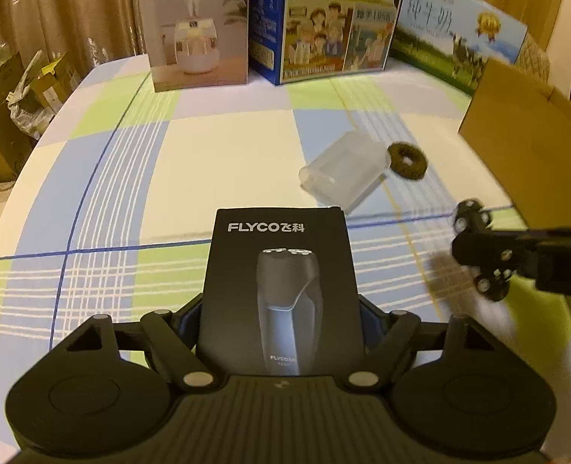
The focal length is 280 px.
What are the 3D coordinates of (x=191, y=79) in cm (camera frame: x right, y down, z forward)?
(-12.5, -20.4, 32.5)

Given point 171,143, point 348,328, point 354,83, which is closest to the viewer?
point 348,328

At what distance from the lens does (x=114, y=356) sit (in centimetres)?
6.1

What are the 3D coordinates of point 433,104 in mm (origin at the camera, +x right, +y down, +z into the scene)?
(236, -202, 371)

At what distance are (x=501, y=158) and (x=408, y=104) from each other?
158 mm

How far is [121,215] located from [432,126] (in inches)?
15.14

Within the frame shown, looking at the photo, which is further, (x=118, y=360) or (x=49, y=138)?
(x=49, y=138)

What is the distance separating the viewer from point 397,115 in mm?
333

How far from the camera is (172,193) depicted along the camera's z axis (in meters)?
0.230

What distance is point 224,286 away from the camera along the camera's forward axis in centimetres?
13.3

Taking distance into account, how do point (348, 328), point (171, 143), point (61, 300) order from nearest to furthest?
point (348, 328)
point (61, 300)
point (171, 143)

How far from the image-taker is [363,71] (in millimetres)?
397

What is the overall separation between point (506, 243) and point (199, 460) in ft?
0.507

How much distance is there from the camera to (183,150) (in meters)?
0.261

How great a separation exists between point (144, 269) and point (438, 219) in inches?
9.93

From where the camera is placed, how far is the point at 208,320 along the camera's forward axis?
12.1cm

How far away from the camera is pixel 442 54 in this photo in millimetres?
404

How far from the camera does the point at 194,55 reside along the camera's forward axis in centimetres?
29.6

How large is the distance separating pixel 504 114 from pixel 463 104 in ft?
0.629

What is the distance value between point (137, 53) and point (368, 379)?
4.880 ft

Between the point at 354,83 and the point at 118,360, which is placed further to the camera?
the point at 354,83

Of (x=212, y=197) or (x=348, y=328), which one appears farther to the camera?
(x=212, y=197)

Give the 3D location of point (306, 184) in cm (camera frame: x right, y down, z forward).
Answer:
(1.7, -4.0, 23.7)
